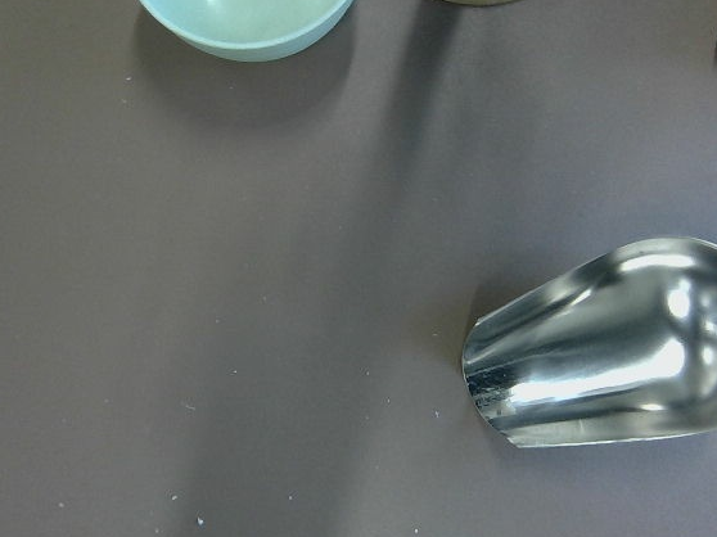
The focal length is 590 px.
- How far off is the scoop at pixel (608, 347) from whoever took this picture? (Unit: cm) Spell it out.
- thirty-one centimetres
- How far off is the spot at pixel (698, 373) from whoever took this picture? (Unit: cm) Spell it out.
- thirty centimetres
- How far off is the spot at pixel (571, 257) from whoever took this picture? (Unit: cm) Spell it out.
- thirty-four centimetres
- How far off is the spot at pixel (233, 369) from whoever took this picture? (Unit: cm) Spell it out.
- thirty-four centimetres
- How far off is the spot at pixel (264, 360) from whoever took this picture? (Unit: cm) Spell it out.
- thirty-four centimetres
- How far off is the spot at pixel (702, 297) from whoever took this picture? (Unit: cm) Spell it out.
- thirty centimetres
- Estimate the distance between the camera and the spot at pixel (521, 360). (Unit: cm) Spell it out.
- thirty-two centimetres
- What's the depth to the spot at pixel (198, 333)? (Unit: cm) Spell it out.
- thirty-four centimetres
